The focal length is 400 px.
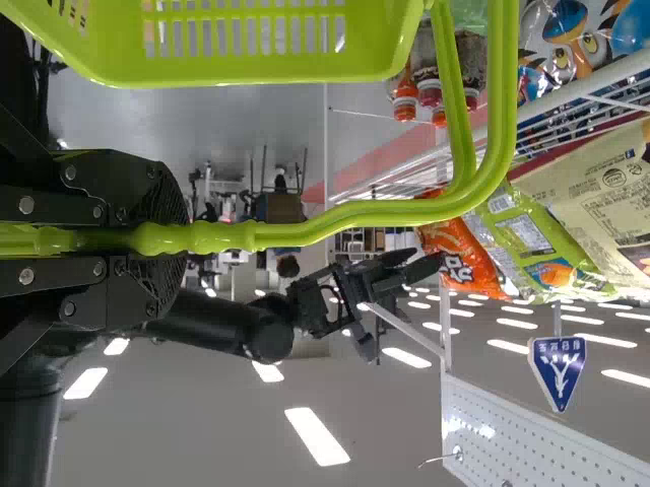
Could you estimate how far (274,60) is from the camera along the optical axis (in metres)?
0.302

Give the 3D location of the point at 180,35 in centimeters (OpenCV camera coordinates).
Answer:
(-10.7, -15.2, 29.3)

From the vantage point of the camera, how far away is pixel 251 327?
52.3cm

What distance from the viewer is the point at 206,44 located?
0.295 metres

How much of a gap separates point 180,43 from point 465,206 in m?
0.248

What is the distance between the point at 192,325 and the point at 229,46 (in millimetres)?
332

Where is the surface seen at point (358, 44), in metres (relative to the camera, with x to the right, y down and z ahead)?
(0.025, -0.146, 0.295)

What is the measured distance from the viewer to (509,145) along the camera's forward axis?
0.161m

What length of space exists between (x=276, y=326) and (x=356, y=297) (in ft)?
0.383

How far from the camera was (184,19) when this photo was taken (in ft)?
0.954

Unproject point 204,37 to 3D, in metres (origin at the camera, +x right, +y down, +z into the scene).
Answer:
(-0.089, -0.150, 0.294)

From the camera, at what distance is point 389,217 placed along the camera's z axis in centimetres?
16.7

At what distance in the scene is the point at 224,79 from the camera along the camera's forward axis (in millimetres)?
302

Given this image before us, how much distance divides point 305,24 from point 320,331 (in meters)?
0.399

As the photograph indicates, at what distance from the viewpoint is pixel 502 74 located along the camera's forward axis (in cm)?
15.8

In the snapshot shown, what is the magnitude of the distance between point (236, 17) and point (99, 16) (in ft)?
0.301

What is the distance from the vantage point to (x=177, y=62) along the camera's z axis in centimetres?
29.9
